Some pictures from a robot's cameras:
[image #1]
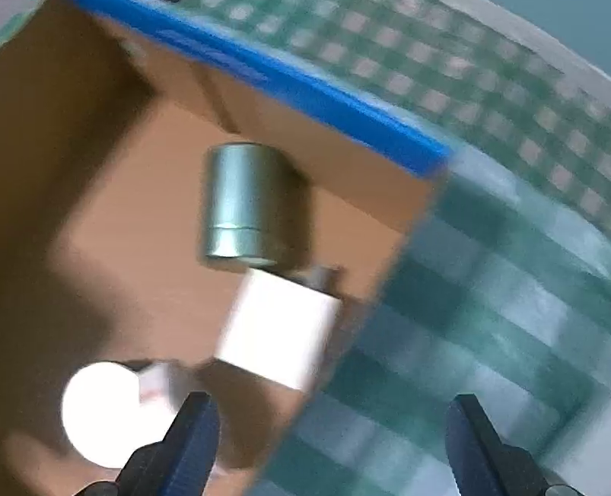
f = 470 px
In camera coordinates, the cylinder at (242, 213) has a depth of 23.5 cm.
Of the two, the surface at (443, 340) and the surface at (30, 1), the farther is the surface at (30, 1).
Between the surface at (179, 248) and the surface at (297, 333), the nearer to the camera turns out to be the surface at (297, 333).
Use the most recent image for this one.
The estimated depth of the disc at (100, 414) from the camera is 22.8 cm.
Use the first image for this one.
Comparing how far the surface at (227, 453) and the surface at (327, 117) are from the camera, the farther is the surface at (227, 453).
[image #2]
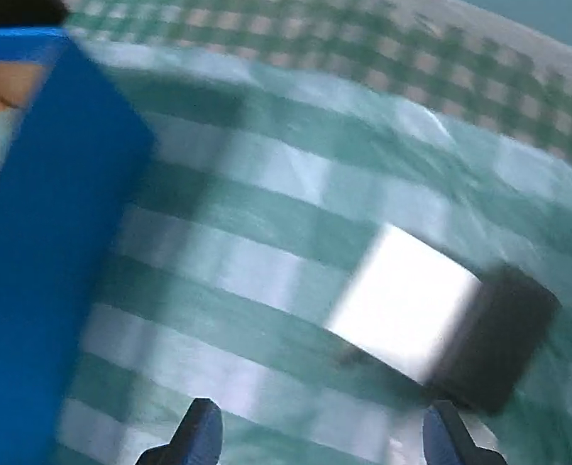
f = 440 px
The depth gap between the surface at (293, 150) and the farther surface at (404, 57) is 38.0 cm.
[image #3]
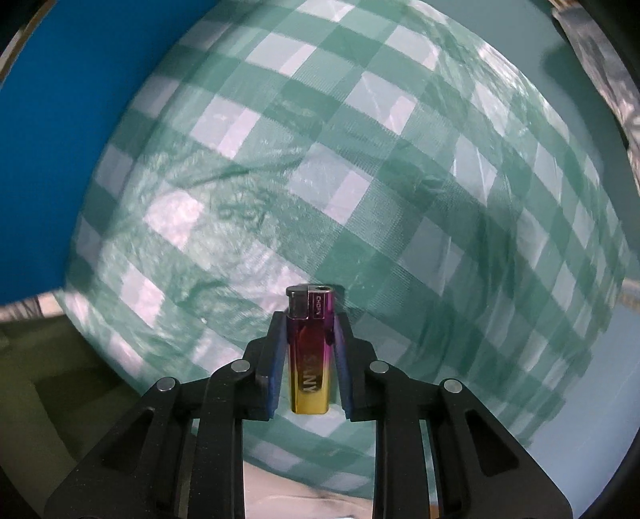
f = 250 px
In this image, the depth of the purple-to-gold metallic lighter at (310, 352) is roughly 11.4 cm.
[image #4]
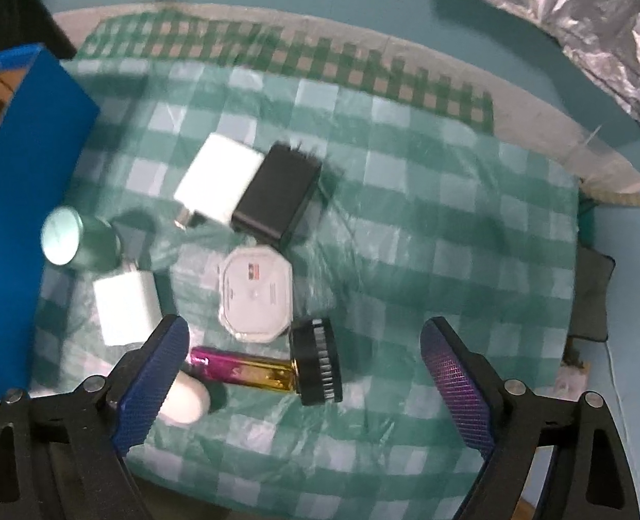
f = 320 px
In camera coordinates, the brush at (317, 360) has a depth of 18.0 cm.
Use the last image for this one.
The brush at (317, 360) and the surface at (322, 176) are 14.4 cm apart.
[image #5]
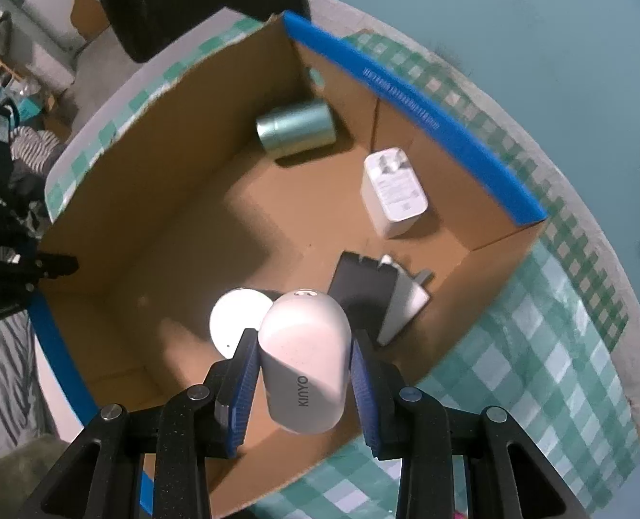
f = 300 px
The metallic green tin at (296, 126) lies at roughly 22.4 cm from the camera.
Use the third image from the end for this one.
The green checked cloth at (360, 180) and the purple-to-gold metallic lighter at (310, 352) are 8.9 cm apart.
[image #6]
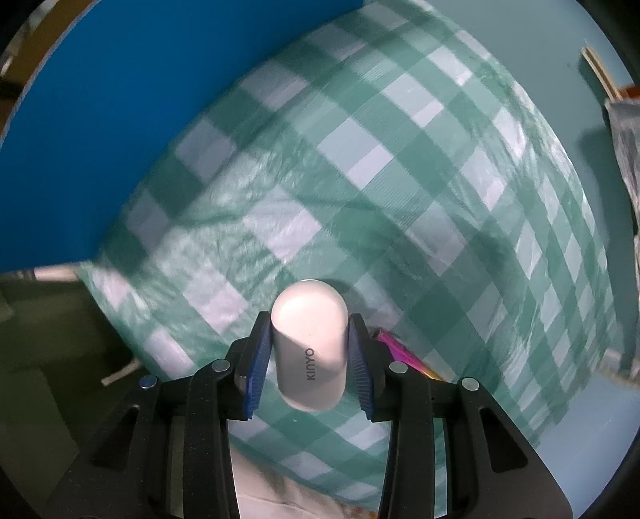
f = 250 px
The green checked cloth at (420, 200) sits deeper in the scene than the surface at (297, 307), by 2.4 cm.
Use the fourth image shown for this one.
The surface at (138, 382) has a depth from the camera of 7.3 cm.
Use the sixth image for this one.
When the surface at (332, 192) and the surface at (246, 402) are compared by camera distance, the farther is the surface at (332, 192).
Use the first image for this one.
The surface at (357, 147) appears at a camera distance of 19.3 cm.
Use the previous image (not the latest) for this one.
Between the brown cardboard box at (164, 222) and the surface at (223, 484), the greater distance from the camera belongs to the brown cardboard box at (164, 222).
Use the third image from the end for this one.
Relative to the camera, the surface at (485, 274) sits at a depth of 25.1 cm.
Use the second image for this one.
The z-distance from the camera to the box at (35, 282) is 18.2 cm.
